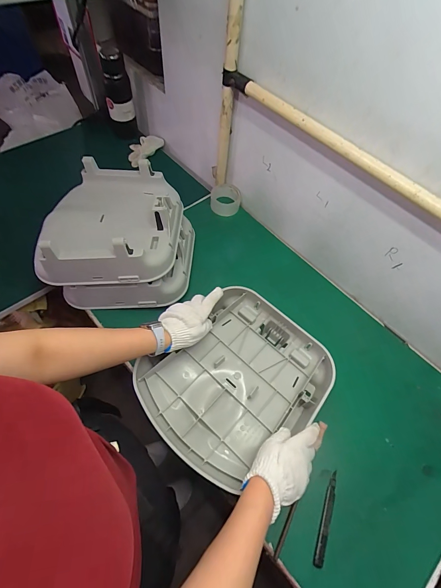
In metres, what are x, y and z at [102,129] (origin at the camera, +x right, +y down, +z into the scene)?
(-0.410, -0.569, 1.045)

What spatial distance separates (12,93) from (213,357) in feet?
4.703

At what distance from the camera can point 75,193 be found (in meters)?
0.724

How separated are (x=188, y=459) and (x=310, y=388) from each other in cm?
28.6

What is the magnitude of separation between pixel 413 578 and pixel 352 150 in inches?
30.05

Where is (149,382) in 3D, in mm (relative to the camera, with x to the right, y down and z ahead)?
(-135, 170, 575)

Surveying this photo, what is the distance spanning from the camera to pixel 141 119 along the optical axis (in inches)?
39.86

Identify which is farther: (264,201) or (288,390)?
(264,201)

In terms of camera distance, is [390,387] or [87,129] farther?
[87,129]

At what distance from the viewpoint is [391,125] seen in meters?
0.532

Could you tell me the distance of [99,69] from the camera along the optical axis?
0.875m

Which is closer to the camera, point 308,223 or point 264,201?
point 308,223

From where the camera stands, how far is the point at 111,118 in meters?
1.018

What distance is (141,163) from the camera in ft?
2.346

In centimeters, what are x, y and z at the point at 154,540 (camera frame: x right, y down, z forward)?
(-8.4, 31.3, 38.3)

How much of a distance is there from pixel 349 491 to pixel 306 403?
18.4 centimetres

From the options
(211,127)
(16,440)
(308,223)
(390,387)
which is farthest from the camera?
(211,127)

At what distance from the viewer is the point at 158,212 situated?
0.636 meters

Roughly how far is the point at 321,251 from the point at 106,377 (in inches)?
41.68

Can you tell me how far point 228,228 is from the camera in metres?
0.933

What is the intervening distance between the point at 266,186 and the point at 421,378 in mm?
620

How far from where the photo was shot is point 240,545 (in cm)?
37.4

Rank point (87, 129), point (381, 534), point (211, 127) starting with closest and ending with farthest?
1. point (381, 534)
2. point (87, 129)
3. point (211, 127)
